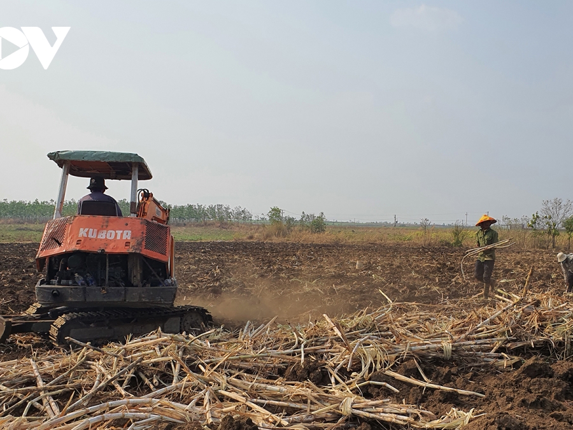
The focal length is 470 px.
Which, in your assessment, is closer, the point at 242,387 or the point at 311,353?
the point at 242,387

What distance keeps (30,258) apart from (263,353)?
1567 cm

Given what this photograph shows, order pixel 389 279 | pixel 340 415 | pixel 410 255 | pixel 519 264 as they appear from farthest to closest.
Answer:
pixel 410 255, pixel 519 264, pixel 389 279, pixel 340 415

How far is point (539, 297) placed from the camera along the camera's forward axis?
490cm

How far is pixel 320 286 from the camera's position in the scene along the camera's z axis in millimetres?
11309

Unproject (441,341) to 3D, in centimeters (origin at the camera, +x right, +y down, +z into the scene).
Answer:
(138, 112, 416)

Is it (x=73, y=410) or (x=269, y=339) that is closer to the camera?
(x=73, y=410)

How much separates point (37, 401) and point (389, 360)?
2683 millimetres

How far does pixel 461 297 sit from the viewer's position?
9858mm

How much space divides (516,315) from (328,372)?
6.51ft

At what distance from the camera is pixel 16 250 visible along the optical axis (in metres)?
20.9

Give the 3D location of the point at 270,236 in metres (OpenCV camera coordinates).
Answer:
(-1.21, 1.66, 36.99)

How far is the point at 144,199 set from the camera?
6409mm

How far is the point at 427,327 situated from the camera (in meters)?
4.44

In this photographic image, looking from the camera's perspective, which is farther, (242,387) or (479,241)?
(479,241)

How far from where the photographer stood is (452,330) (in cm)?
442

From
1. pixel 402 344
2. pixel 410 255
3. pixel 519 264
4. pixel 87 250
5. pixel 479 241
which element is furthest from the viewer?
pixel 410 255

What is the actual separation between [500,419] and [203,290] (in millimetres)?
8836

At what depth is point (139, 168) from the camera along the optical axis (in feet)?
21.6

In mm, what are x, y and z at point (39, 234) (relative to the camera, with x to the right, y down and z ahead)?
(-22435, 1749, 43567)

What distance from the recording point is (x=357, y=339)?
4.26 meters

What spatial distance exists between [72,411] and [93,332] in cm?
243

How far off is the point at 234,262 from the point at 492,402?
13.4 metres
